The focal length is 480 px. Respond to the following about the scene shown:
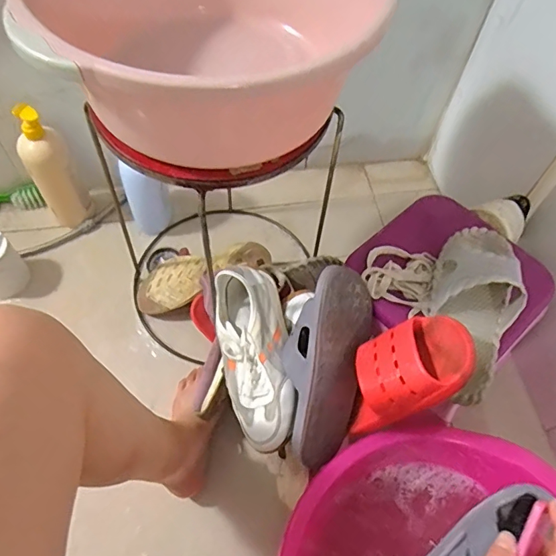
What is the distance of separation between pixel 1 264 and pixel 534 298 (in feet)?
2.792

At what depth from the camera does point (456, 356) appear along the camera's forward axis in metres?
0.530

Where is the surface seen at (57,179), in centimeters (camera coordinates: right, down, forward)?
(-41.2, -18.3, 89.4)

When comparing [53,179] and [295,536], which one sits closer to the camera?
[295,536]

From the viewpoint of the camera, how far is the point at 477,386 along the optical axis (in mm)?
562

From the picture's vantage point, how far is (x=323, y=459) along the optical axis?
63.8 centimetres

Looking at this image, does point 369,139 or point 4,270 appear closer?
point 4,270

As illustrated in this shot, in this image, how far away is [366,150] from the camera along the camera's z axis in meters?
1.051

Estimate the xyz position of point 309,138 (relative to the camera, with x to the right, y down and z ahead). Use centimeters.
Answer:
(3.3, -15.0, 51.3)

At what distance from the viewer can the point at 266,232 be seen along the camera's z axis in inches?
38.56

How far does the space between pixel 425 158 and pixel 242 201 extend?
44.5 centimetres

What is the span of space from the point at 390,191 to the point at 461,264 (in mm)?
500

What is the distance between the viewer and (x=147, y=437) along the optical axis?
566mm

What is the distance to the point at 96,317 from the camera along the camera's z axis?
34.49 inches

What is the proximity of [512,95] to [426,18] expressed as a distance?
216 millimetres

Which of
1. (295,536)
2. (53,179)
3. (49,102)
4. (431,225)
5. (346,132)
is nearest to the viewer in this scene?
(295,536)

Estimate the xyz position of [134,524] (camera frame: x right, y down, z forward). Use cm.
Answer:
(-21.5, 37.0, 71.8)

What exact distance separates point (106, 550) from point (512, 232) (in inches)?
30.09

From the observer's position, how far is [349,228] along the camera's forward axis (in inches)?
37.37

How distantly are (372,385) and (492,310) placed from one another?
19.2 cm

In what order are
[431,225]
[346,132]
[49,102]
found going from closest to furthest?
[431,225], [49,102], [346,132]

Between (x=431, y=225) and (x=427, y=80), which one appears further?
(x=427, y=80)

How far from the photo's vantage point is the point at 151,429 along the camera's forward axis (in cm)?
59.1
